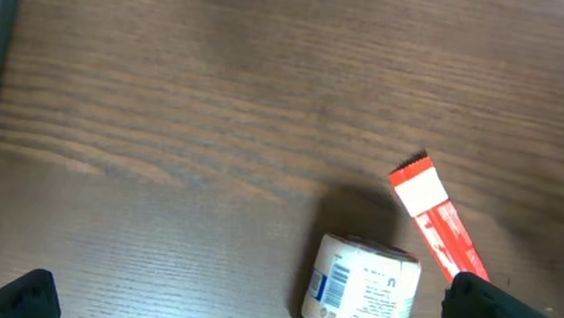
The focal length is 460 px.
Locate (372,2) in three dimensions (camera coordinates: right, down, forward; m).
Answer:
(0.070, -0.123, 0.355)

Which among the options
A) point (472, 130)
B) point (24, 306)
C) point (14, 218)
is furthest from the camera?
point (472, 130)

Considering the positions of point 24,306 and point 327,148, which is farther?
point 327,148

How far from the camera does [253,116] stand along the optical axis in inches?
13.44

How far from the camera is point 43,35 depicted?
1.059 ft

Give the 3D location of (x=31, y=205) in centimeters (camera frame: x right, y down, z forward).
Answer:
(-18.3, 3.4, 31.9)

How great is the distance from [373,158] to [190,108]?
0.14 m

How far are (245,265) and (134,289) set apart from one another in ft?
0.27

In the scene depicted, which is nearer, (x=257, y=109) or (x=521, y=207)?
(x=257, y=109)

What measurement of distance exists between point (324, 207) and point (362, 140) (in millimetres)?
59

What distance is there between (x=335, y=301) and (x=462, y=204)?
140 millimetres

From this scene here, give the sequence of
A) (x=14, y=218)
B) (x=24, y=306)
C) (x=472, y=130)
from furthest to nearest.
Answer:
(x=472, y=130), (x=14, y=218), (x=24, y=306)

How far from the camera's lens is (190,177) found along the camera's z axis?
1.097ft

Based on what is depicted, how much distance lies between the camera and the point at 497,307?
0.08m

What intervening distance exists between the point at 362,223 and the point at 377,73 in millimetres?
116

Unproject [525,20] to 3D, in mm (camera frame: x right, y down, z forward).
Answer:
(194, -111, 371)

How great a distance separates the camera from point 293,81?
0.35m

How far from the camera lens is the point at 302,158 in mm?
345

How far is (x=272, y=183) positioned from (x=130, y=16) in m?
0.17

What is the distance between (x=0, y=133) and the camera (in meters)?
0.32

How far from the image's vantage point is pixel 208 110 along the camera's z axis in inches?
13.27

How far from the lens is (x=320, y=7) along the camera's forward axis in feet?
1.15
